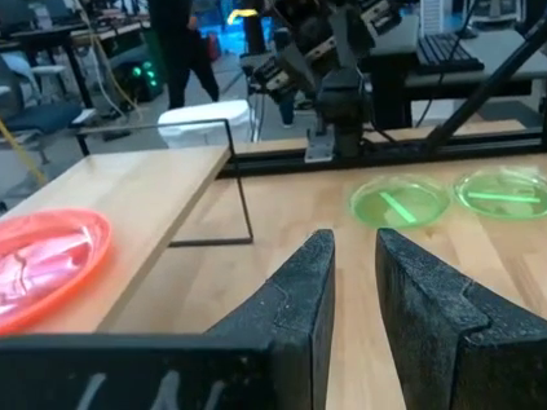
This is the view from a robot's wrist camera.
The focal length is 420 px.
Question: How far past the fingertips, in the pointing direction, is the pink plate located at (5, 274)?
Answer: About 7.1 in.

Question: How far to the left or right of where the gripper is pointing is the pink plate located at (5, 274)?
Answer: Left 10.0 in.

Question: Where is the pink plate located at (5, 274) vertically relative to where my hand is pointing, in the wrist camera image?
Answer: Down 4.8 in.

